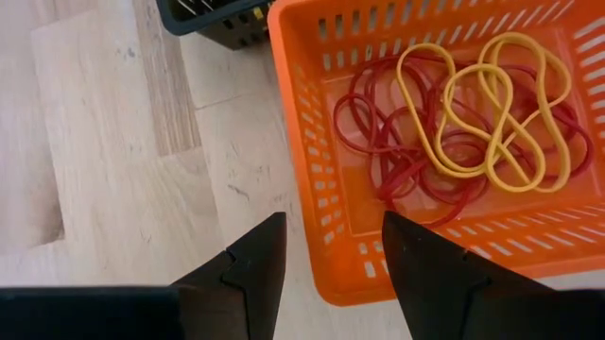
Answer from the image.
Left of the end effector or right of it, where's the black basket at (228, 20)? left
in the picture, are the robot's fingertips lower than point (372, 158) yes
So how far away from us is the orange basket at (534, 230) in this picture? 124 mm
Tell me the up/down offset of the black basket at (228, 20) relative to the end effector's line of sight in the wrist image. up: 70 mm
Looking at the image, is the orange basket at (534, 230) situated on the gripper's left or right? right
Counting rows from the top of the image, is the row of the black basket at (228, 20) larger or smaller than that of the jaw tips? smaller
